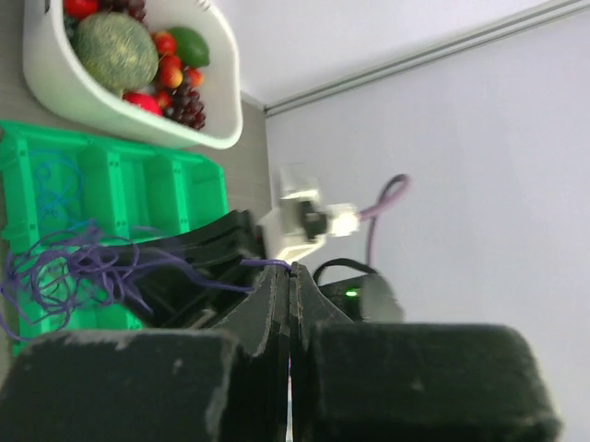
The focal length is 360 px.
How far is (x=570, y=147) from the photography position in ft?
2.38

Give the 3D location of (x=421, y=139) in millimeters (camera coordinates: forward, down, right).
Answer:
(879, -204, 307)

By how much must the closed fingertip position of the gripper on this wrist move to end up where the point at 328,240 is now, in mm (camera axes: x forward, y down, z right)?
(830, 30, 92)

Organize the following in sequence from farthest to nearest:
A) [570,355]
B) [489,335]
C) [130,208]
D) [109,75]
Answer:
[570,355], [130,208], [109,75], [489,335]

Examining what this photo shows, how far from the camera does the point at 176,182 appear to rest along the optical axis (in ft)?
2.05

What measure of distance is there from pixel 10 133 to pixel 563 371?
39.54 inches

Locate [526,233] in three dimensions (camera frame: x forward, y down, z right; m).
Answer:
(0.756, 0.022, 0.487)

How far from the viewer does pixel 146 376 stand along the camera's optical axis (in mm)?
31

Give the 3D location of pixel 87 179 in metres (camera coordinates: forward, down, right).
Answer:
(0.543, -0.066, -0.316)

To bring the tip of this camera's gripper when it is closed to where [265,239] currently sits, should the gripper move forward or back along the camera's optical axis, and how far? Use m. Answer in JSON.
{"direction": "forward", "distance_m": 0.123}

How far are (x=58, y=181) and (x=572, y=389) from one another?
987mm

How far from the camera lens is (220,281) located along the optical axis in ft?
0.82

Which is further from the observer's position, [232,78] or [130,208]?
[232,78]

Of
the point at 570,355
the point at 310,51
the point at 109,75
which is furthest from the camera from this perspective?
the point at 310,51

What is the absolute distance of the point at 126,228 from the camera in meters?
0.53

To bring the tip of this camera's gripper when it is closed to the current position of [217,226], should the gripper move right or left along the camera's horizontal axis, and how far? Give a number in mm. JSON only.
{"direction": "left", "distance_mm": 55}

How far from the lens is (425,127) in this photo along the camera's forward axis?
0.88m

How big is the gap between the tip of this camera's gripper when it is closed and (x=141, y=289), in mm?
154

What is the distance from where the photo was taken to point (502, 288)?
77.1 centimetres

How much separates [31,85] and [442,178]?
79.9 cm

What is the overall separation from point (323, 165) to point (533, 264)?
55.1cm

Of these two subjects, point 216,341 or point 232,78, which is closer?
point 216,341

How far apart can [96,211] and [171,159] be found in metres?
0.15

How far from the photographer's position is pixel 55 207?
0.52 m

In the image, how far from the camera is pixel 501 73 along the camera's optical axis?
0.80 meters

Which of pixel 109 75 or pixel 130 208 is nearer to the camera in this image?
pixel 109 75

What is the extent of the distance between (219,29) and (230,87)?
113 millimetres
